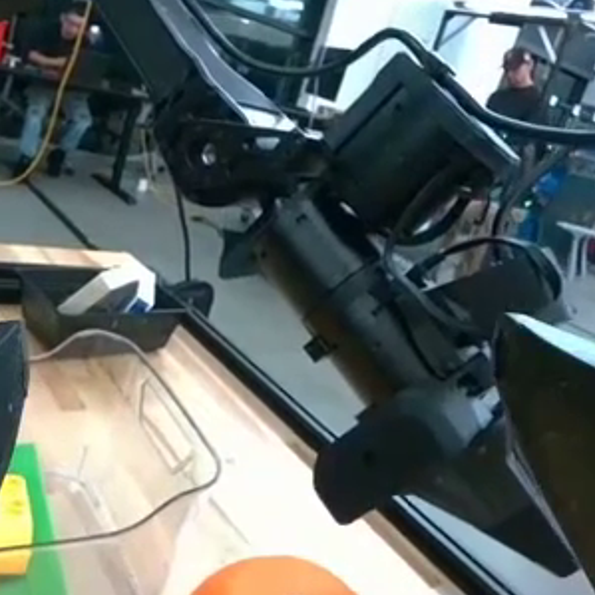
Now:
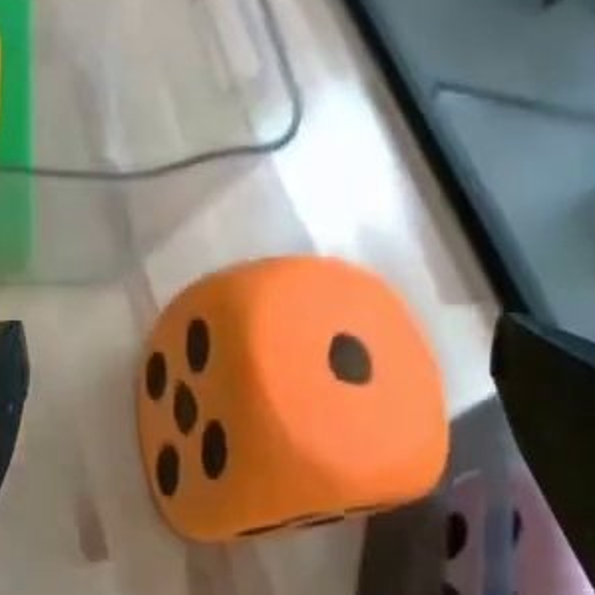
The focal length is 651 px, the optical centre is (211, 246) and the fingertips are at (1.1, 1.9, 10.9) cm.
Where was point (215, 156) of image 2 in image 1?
[169, 502]
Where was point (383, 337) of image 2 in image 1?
out of view
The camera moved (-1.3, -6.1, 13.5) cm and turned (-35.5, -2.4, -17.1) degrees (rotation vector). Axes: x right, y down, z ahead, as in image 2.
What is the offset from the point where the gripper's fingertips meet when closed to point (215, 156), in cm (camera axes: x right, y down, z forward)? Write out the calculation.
In image 1: (169, 502)
Lens distortion: small
With the camera's turn undone = (169, 502) rotated by (35.5, 2.4, 17.1) degrees = (187, 70)
Shift in y = 70 - 156 = -86 px
Pixels from centre = 70 - 246 = -176 px
Depth = (focal length * move down - pixels from centre * move ahead) / shift = (651 * (-6.1) - (-176) * 13.5) / (-86) = (-3971.1 - (-2376)) / (-86) = -1595.1 / (-86) = 18.5 cm
Right of the camera = (x - centre x) * depth / focal length = (215 - 211) * 18.5 / 651 = 0.1 cm
Down from the camera = (y - centre y) * depth / focal length = (156 - 246) * 18.5 / 651 = -2.6 cm
Offset = (right, down, depth) - fingertips = (0.1, -2.6, 18.5) - (1.1, 1.9, 10.9) = (-1.0, -4.5, 7.6) cm
If I closed now, would that point be between the fingertips? no
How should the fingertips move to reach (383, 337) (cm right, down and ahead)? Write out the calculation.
In image 1: out of view, so can't triangulate
Depth by eye ≈ 21.7 cm
Right of the camera = (x - centre x) * depth / focal length = (383 - 211) * 21.7 / 651 = 5.7 cm
Down from the camera = (y - centre y) * depth / focal length = (337 - 246) * 21.7 / 651 = 3.0 cm
Offset = (right, down, depth) - fingertips = (5.7, 3.0, 21.7) - (1.1, 1.9, 10.9) = (4.6, 1.1, 10.8) cm
If I closed now, would that point be between the fingertips? no
